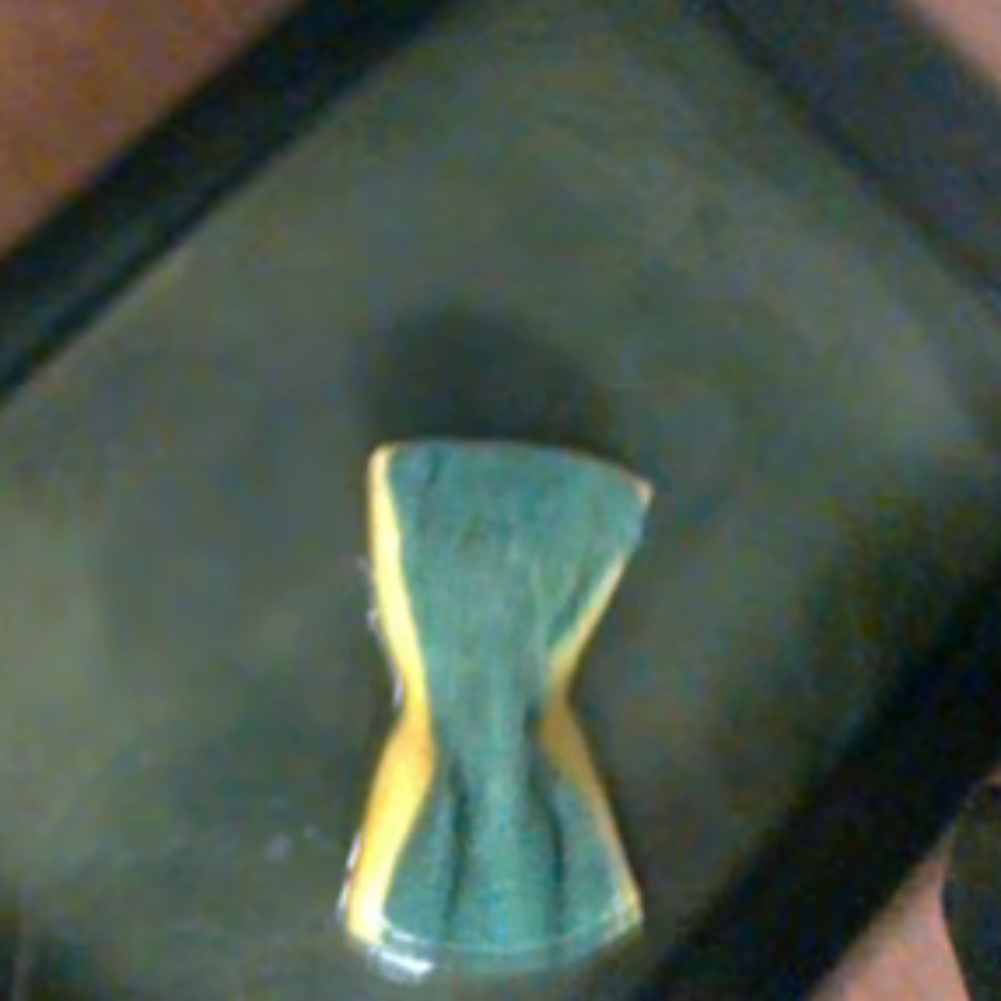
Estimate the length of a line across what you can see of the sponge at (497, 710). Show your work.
Actual size ≈ 9.3 cm
Edge pixels: (491, 970), (504, 442)
Size in pixels = √((504 − 491)² + (970 − 442)²) = 528 px
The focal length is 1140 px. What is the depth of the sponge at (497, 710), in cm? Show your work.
Depth = focal length × actual size / size in pixels = 1140 × 9.3 / 528 = 20.1 cm
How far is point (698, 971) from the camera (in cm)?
22.2
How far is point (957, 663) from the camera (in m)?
0.242
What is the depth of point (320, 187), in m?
0.245
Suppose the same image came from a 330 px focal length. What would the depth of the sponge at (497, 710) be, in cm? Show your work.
Depth = focal length × actual size / size in pixels = 330 × 9.3 / 528 = 5.8 cm
